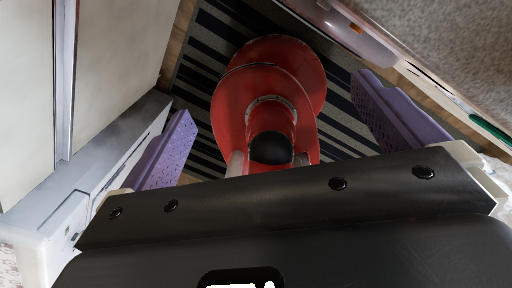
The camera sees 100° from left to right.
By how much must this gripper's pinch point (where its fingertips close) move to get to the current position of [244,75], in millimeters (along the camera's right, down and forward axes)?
(-40, -170, 473)

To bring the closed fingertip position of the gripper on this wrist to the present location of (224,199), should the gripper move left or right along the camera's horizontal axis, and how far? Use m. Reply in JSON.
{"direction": "left", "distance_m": 0.016}

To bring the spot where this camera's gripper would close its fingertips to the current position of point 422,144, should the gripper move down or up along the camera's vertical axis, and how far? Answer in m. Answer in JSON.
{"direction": "down", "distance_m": 0.028}

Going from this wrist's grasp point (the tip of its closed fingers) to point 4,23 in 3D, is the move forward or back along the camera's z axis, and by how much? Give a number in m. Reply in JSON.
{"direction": "forward", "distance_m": 0.128}

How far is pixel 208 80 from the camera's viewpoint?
1.11 meters

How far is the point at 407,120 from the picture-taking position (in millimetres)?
87

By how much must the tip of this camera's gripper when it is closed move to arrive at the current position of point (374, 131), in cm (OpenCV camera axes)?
(5.3, 2.1, -4.1)

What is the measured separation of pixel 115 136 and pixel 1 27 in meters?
0.57

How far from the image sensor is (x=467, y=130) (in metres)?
1.20

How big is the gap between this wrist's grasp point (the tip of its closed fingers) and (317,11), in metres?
0.19

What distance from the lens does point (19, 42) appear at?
1.011 ft

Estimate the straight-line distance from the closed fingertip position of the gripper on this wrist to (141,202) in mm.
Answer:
102

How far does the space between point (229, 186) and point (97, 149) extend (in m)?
0.84

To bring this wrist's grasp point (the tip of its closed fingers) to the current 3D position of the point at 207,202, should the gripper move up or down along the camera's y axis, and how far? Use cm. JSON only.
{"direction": "down", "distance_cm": 4.5}

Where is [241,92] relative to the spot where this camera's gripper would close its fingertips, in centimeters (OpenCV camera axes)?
(-5.1, -12.7, 50.0)

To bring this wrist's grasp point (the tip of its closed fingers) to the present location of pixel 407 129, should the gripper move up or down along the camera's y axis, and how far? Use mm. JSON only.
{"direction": "down", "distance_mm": 22}

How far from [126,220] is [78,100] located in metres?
0.59

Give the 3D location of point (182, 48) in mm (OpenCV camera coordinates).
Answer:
(-348, -452, 1022)

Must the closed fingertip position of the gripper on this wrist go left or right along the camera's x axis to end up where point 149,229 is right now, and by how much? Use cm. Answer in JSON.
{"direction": "left", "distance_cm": 3.8}

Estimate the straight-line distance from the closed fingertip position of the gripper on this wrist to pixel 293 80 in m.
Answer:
0.52
